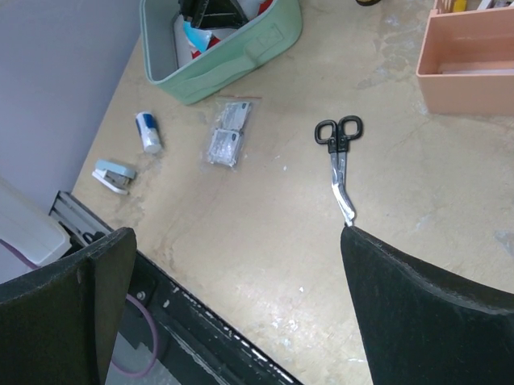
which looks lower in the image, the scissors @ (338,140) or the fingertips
the fingertips
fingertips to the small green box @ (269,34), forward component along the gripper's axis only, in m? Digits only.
0.401
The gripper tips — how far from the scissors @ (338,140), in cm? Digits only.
33.9
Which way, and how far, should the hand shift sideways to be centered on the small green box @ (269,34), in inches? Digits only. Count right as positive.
1.6
